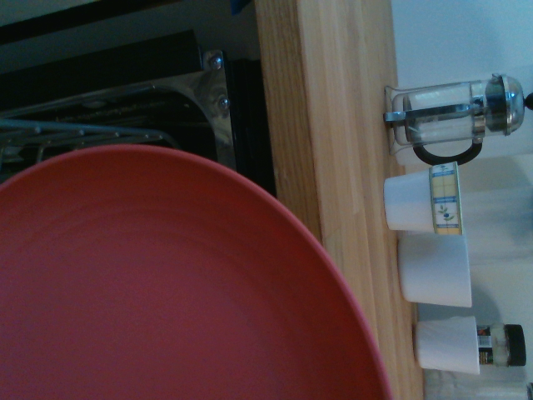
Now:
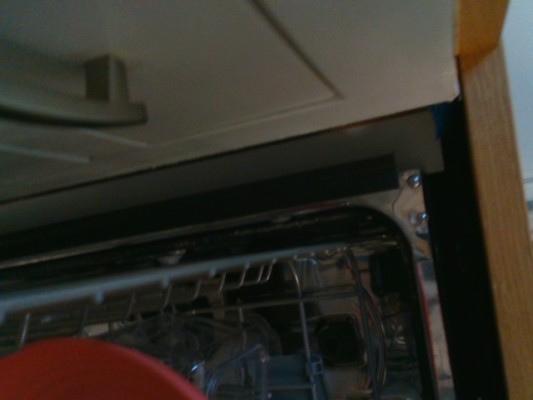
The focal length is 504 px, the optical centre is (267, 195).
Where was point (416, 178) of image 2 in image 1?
[218, 60]
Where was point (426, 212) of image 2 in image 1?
[228, 98]
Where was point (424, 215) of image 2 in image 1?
[226, 100]
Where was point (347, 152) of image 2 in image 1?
[153, 30]
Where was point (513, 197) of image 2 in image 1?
[294, 77]
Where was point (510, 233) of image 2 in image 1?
[290, 116]
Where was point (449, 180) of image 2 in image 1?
[253, 62]
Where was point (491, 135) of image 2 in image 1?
[275, 7]
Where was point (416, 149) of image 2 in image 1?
[221, 27]
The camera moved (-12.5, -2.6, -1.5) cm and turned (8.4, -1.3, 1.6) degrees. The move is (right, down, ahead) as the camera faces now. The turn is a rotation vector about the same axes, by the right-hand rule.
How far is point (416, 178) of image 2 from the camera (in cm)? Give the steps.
Same point in image 1: (218, 60)
Lens distortion: small
Corrected for the turn = (218, 60) rotated by (-8.4, 1.3, -1.6) degrees = (228, 138)
Shift in x = 228 − 416 = -188 px
Pixels from centre = 228 − 267 = -39 px
Depth = (focal length × move right − pixels from centre × move ahead) ÷ shift = (504 × (-12.5) − (-39) × (-1.5)) ÷ (-188) = (-6300 − 58.5) ÷ (-188) = -6358.5 ÷ (-188) = 33.8 cm
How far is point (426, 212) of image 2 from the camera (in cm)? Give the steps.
Same point in image 1: (228, 98)
Lens distortion: small
Corrected for the turn = (228, 98) rotated by (-8.4, 1.3, -1.6) degrees = (238, 174)
Shift in x = 238 − 426 = -188 px
Pixels from centre = 238 − 267 = -29 px
Depth = (focal length × move right − pixels from centre × move ahead) ÷ shift = (504 × (-12.5) − (-29) × (-1.5)) ÷ (-188) = (-6300 − 43.5) ÷ (-188) = -6343.5 ÷ (-188) = 33.7 cm
